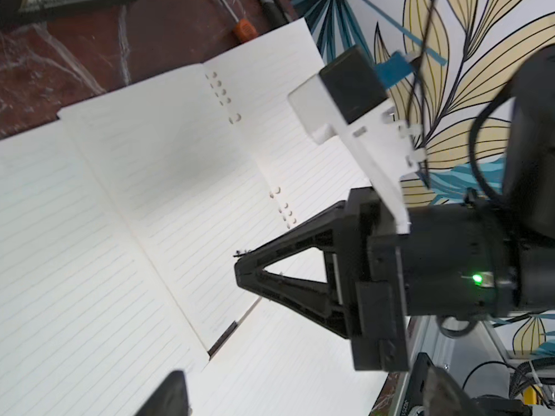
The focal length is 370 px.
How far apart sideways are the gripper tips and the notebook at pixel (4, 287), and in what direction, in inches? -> Left: 7.3 in.
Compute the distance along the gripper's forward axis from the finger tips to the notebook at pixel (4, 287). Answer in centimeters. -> 11.2 cm.
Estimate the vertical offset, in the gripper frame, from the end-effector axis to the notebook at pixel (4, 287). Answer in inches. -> Down: 3.0 in.
